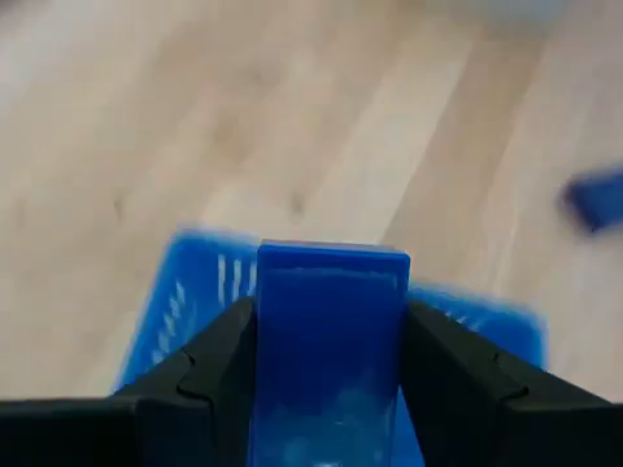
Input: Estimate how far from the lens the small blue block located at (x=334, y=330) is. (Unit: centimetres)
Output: 9.4 centimetres.
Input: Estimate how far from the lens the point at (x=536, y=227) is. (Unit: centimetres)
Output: 28.4 centimetres.
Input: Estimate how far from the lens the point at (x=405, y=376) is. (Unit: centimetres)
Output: 9.5 centimetres.
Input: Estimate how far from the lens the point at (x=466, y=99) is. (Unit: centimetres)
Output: 32.4 centimetres.
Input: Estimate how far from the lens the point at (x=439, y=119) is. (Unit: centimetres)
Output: 31.0 centimetres.
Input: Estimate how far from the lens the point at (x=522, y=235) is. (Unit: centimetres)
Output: 28.0 centimetres.
